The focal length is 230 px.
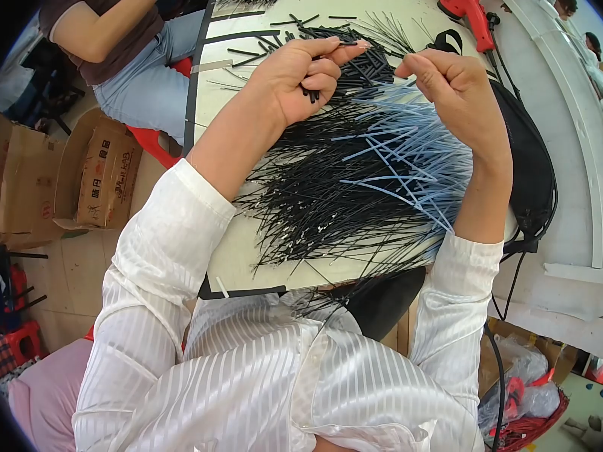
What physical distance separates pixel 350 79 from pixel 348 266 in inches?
9.18

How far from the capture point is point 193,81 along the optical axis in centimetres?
23.9

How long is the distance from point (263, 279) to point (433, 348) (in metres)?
0.216

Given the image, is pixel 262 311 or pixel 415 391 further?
pixel 262 311

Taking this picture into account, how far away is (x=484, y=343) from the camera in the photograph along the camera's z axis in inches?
27.35

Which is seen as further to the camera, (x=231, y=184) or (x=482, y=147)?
(x=231, y=184)

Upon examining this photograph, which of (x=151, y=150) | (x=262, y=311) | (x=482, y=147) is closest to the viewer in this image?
(x=482, y=147)

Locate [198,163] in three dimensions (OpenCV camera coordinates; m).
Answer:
(-0.086, -0.052, 0.174)

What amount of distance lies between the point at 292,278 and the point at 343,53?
0.246 m

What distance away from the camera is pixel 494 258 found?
0.185 m

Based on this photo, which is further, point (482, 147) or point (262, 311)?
point (262, 311)

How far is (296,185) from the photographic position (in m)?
0.229

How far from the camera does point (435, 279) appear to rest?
0.260 m

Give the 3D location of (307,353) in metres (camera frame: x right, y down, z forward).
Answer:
(0.004, 0.124, 0.201)

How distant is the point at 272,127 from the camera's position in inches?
7.25

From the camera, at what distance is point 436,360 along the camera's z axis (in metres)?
0.196

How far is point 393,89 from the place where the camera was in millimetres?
257

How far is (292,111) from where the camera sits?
182mm

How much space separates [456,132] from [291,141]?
167 mm

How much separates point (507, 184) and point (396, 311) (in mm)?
418

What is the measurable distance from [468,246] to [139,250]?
32.9cm

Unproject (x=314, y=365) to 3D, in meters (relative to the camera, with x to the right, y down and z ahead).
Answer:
(0.011, 0.137, 0.198)

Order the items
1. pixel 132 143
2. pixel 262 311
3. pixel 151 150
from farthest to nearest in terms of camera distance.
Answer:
pixel 132 143, pixel 151 150, pixel 262 311
